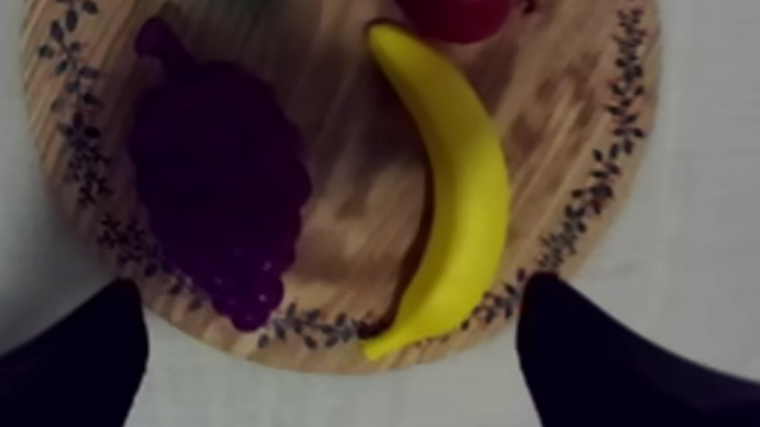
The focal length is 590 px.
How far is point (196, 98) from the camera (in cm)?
20.2
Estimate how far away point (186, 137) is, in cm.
20.3
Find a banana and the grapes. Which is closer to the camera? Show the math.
Banana: pixel (458, 204), depth ≈ 24.2 cm
Grapes: pixel (216, 183), depth ≈ 20.7 cm
Comparison: 20.7 < 24.2
Answer: grapes
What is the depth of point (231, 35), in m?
0.236
